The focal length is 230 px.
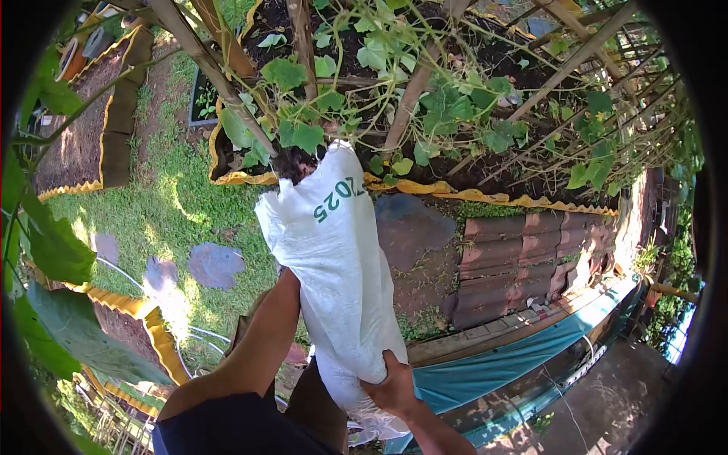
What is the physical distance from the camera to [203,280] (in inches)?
39.33

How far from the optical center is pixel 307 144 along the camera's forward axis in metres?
0.424

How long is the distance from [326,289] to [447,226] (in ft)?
2.717

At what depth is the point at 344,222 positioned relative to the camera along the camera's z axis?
0.480 m

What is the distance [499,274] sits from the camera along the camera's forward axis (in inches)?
44.37

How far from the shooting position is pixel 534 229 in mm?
1067

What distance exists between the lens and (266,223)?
1.646ft

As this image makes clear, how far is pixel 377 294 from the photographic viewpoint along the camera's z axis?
0.426 metres

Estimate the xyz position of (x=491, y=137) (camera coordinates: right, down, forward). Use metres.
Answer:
(0.296, -0.187, 0.421)

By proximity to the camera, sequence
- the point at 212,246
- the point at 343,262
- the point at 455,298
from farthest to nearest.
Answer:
the point at 455,298 → the point at 212,246 → the point at 343,262

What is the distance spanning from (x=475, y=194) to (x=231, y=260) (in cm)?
111.0

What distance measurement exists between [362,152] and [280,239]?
43.3 cm

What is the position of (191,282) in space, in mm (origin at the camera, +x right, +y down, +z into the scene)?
(-893, 326, 1007)

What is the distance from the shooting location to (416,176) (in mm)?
820

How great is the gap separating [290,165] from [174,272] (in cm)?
95.3

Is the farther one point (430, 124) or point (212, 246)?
point (212, 246)

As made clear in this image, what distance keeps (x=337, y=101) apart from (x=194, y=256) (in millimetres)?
1054

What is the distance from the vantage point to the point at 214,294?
103.2 centimetres

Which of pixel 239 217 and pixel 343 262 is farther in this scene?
pixel 239 217

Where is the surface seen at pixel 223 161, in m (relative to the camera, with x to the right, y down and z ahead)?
(-0.502, -0.233, 0.756)

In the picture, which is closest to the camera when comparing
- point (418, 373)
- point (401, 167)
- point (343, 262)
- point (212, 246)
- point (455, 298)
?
point (343, 262)

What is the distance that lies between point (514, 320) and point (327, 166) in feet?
4.535

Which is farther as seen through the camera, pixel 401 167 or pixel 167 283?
pixel 167 283
